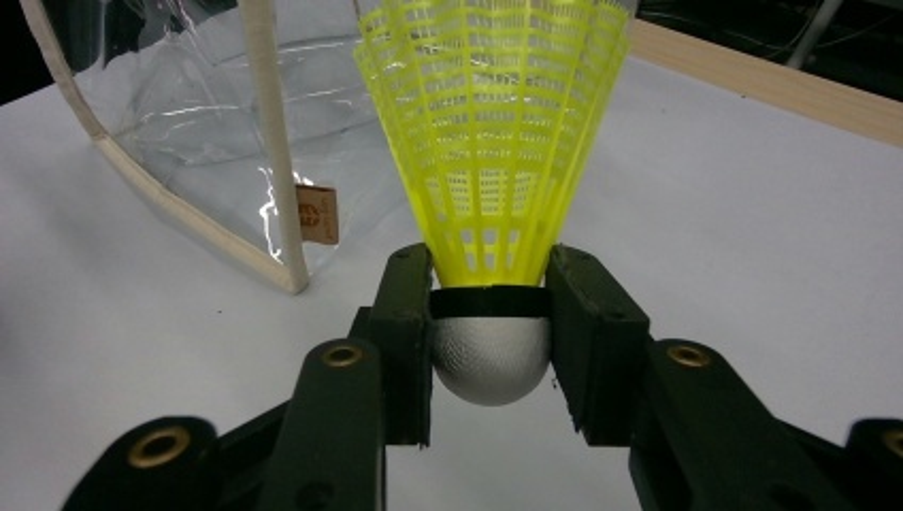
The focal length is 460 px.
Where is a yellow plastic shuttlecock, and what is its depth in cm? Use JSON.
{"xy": [465, 130], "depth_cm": 7.5}
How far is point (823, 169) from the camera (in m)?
0.27
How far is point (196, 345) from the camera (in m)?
0.21
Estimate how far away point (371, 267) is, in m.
0.24
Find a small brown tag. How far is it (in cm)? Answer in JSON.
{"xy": [318, 205], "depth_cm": 20.2}
